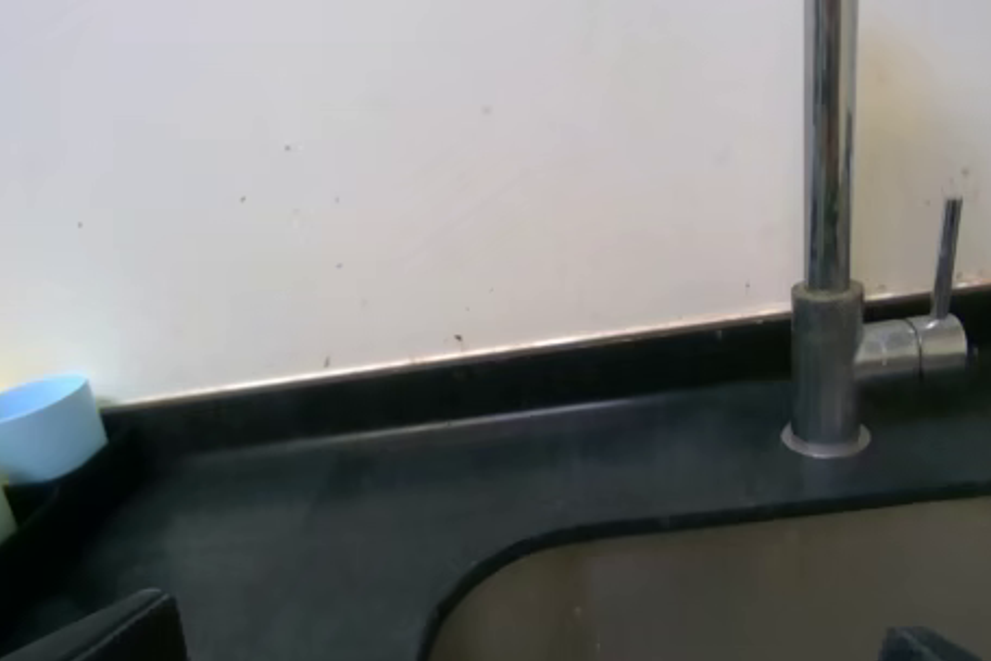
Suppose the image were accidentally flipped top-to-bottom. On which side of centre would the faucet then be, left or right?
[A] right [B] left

[A] right

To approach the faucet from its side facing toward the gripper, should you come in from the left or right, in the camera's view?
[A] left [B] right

[A] left

